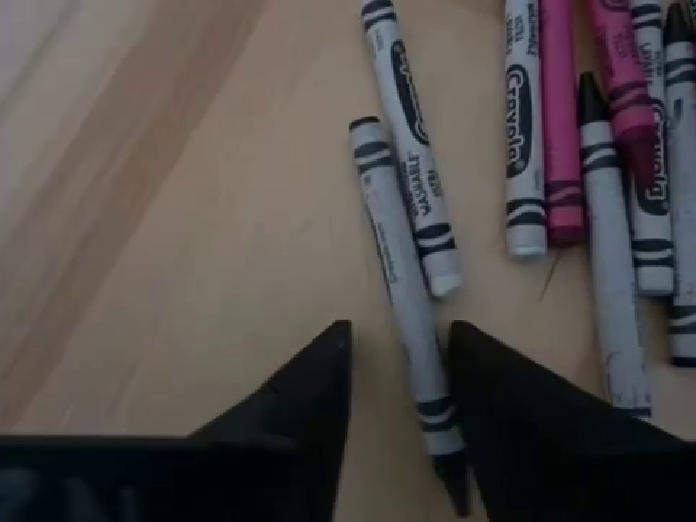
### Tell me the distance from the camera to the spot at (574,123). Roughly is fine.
Roughly 101 mm

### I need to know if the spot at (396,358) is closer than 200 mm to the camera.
Yes

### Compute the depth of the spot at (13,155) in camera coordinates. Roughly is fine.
Roughly 108 mm

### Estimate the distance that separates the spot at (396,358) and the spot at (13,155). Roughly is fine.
Roughly 98 mm

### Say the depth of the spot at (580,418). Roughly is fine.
Roughly 62 mm

